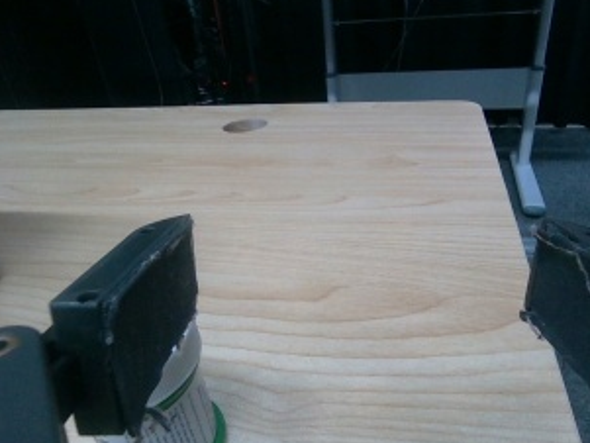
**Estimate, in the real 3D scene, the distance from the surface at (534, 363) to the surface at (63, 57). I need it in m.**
Approx. 2.1 metres

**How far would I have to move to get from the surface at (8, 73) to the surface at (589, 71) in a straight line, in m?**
Approx. 2.4 metres

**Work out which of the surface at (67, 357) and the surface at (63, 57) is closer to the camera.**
The surface at (67, 357)

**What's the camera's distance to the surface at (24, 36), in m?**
Approx. 1.7 metres

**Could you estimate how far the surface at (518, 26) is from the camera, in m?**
Approx. 1.6 metres

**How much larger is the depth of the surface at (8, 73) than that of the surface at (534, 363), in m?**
Approx. 1.5 metres

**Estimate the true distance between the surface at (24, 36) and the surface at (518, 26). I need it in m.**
Approx. 1.9 metres

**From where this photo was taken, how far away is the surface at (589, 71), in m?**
Approx. 1.9 metres

